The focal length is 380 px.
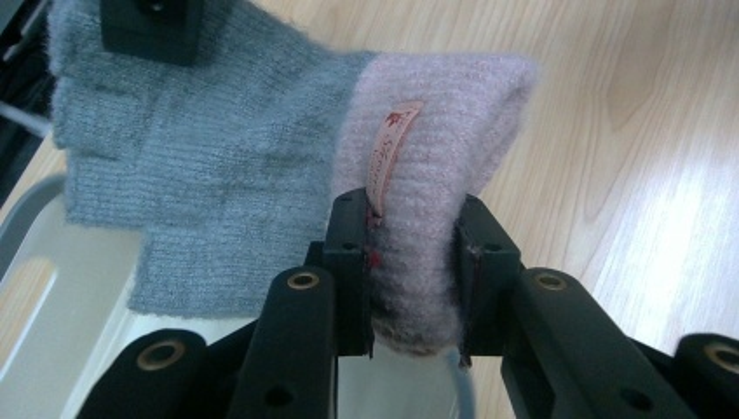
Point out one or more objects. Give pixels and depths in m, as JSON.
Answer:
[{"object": "small label", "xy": [389, 149], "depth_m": 0.099}, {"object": "knitted glove", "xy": [218, 164], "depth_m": 0.114}]

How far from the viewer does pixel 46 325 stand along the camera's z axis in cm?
24.0

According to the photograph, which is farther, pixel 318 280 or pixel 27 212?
pixel 27 212

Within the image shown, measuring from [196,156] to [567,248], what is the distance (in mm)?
191

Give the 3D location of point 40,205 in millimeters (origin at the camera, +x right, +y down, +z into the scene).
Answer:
(-191, -3, 218)

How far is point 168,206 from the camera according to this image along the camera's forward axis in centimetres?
11.3

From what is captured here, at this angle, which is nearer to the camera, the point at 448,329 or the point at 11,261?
the point at 448,329

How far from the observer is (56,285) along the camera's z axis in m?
0.24

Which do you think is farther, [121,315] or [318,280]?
[121,315]

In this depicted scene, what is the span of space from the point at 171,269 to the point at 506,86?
108 millimetres

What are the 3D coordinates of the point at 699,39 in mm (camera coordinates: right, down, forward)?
(194, -100, 221)

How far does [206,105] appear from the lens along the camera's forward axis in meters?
0.12

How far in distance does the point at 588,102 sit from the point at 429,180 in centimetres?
19.2

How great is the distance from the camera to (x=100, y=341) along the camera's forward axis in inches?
10.73

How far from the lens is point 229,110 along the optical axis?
0.12 meters

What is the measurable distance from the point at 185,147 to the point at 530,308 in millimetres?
103

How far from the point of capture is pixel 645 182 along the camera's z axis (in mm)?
207

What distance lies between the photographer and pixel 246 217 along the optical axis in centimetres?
11.6
